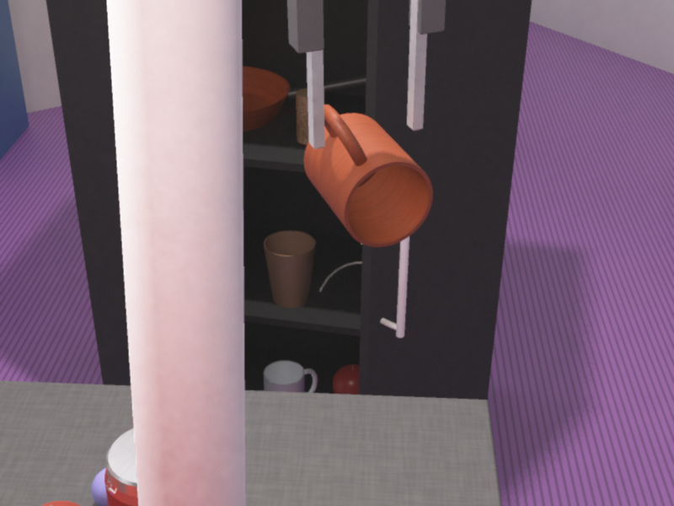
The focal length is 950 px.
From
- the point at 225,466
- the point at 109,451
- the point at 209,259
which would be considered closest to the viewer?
the point at 209,259

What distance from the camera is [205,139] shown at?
29.5cm

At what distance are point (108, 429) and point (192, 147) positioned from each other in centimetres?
73.2

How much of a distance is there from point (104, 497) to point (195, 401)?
1.867 ft

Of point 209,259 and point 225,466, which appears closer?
point 209,259

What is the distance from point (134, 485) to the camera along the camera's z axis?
2.399 feet

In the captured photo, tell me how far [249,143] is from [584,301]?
1078 mm

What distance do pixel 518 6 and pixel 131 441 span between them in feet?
2.644

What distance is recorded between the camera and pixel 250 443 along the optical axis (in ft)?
3.125

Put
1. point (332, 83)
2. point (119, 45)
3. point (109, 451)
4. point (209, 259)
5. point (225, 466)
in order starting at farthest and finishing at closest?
point (332, 83) → point (109, 451) → point (225, 466) → point (209, 259) → point (119, 45)

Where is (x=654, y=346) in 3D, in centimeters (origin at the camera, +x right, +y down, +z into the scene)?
(71.2, 20.9, 214.1)

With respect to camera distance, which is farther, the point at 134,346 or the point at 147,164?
the point at 134,346

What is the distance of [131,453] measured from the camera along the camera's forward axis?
76.0 cm

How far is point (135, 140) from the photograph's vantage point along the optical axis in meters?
0.294

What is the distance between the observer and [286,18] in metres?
1.713

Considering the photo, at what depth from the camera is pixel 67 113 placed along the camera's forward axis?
152.3cm

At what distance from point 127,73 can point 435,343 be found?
1.163 meters

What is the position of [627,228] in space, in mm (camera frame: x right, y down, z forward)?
(794, -66, 2608)

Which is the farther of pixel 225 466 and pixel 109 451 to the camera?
pixel 109 451

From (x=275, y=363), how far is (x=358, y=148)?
1251 millimetres

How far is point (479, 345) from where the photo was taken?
1.544m

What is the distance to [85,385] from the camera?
3.376 ft

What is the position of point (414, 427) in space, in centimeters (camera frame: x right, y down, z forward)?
(7.9, 17.8, 97.5)
